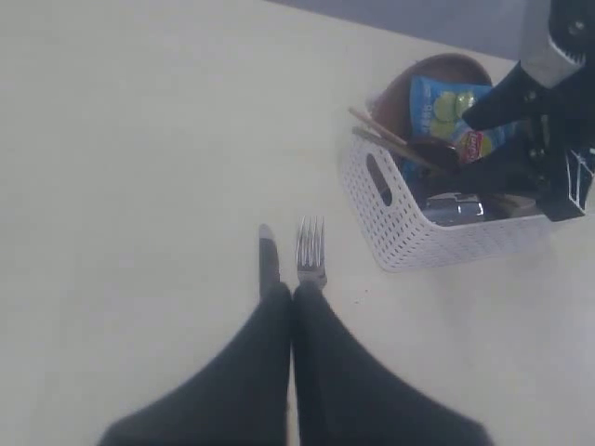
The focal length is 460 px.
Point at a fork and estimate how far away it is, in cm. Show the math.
Position in the image: (310, 234)
Edge pixels: (295, 254), (323, 252)
Span in pixels = √((323 - 295)² + (254 - 252)²) = 28 px
True span ≈ 2.7 cm
Depth = focal length · true span / span in pixels = 460 · 2.7 / 28 = 44.4 cm
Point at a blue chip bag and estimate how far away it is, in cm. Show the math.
Position in the image: (439, 104)
Edge pixels: (457, 147), (466, 84)
Span in pixels = √((466 - 457)² + (147 - 84)²) = 64 px
True span ≈ 5.6 cm
Depth = focal length · true span / span in pixels = 460 · 5.6 / 64 = 40.2 cm
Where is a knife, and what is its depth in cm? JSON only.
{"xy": [267, 248], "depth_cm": 40.2}
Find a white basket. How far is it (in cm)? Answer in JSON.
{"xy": [405, 241], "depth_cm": 37.2}
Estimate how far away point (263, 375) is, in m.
0.071
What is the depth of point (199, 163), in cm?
43.4
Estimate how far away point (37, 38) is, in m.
0.458
